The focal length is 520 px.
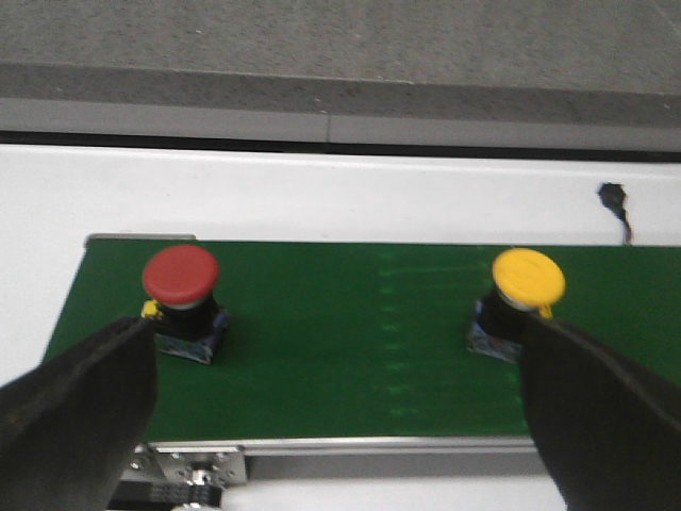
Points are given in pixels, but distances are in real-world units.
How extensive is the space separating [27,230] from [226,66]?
23.4 cm

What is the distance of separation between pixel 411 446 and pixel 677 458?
0.259 metres

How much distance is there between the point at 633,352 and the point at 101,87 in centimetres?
49.8

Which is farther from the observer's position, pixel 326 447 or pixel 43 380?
pixel 326 447

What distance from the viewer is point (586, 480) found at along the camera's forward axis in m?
0.081

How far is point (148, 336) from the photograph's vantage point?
0.319 feet

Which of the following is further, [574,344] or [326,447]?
[326,447]

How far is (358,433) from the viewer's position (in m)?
0.302

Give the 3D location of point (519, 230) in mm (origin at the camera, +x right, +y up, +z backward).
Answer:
(170, 1, -500)

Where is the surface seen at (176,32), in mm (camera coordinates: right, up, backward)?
(-166, 200, -529)

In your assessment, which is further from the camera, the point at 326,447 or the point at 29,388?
the point at 326,447

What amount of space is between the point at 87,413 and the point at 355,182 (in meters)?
0.468

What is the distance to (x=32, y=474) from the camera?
0.064 m

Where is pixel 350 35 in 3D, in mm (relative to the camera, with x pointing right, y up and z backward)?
(10, 203, -541)

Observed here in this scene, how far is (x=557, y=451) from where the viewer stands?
0.294 ft

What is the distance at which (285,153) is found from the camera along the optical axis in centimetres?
56.1

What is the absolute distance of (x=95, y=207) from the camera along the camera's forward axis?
496 millimetres

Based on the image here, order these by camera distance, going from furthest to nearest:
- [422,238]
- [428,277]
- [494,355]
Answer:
[422,238], [428,277], [494,355]

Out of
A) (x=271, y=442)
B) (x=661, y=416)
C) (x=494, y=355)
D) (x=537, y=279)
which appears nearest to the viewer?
(x=661, y=416)

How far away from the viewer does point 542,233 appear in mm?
498

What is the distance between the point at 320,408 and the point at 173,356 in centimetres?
9.7

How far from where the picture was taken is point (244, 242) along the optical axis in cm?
38.8

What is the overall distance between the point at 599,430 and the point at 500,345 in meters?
0.251
